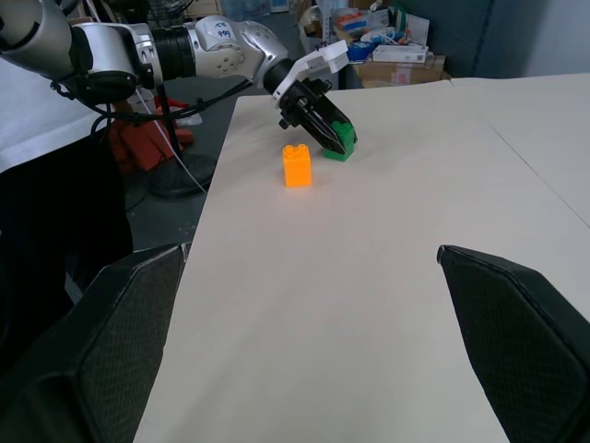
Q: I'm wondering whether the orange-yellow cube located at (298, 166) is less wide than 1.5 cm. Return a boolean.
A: false
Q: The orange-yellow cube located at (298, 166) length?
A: Approximately 5.0 cm.
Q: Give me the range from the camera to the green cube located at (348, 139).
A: That's 45.9 cm.
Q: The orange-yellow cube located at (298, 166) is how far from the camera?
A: Depth: 42.5 cm.
